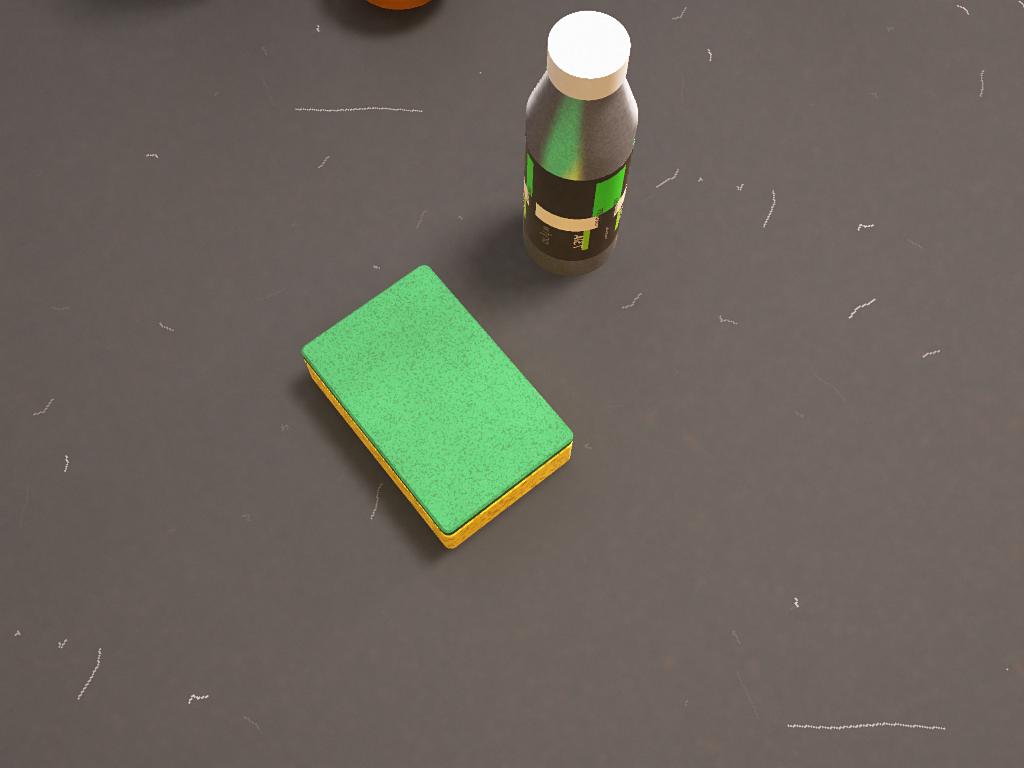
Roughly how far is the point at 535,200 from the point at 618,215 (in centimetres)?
4.1

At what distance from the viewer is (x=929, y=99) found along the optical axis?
22.64 inches

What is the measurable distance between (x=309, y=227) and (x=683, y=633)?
254mm

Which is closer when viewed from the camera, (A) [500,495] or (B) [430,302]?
(A) [500,495]

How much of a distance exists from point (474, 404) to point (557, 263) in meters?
0.087

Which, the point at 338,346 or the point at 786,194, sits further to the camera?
the point at 786,194

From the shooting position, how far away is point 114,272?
53.7cm

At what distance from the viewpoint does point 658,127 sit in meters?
0.568

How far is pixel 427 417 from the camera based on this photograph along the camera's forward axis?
479mm

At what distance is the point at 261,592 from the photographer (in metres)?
0.481

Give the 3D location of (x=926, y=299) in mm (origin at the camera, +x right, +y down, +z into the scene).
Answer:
(192, -39, 533)

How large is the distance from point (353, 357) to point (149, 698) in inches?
6.36

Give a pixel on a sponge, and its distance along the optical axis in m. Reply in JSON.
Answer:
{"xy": [438, 405], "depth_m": 0.482}

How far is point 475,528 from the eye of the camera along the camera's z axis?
48.4cm

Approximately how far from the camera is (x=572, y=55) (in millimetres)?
415

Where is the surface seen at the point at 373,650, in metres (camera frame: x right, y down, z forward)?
(-0.057, 0.110, 0.472)

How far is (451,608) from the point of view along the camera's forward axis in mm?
479

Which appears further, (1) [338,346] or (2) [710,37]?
(2) [710,37]
